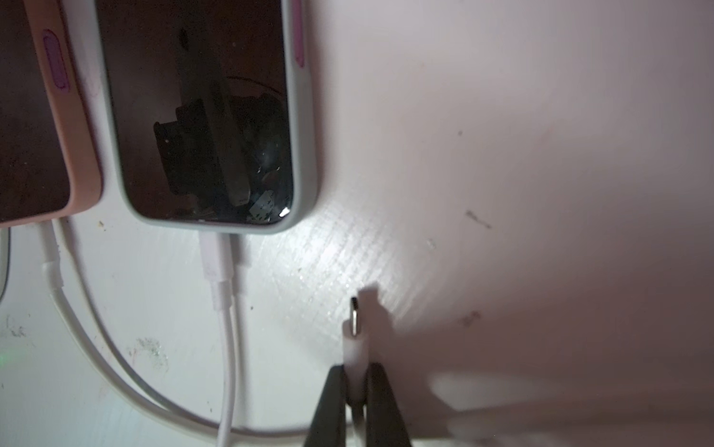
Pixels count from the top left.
Q: 22cm: is the point at <154, 80> farther than that from the camera? Write 1 for yes and 0 for no.
A: 0
Q: checking depth order, the point at <491, 122> or the point at <235, 281> nearer the camera?
A: The point at <491, 122>
Q: How far is the grey-cased phone located at <196, 68> located from the point at <642, 196>? No need to be exact.
A: 11cm
Q: Estimate the distance that separates the point at <467, 374> and the point at <491, 122>. No need to be exact.
A: 6cm
